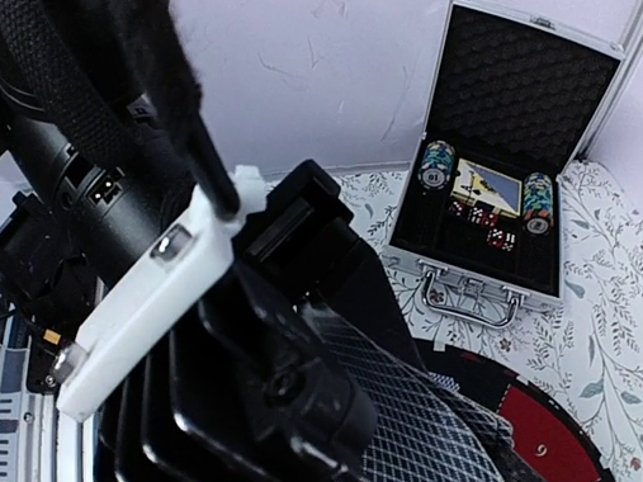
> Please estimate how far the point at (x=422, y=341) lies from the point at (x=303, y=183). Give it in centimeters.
32.8 cm
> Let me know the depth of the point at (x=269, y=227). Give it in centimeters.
12.3 cm
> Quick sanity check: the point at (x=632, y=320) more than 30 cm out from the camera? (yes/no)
yes
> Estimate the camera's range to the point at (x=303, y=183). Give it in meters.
0.121 m
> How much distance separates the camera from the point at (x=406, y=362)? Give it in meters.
0.124 m
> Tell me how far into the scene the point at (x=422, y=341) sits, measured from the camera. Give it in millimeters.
410 mm
